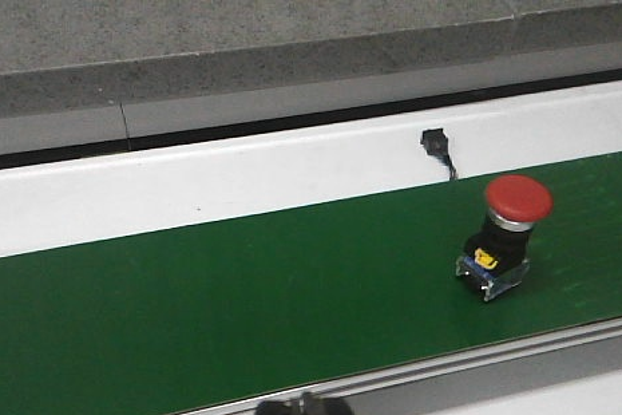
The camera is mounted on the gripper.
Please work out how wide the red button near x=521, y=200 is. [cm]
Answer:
3.6
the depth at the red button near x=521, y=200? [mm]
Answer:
372
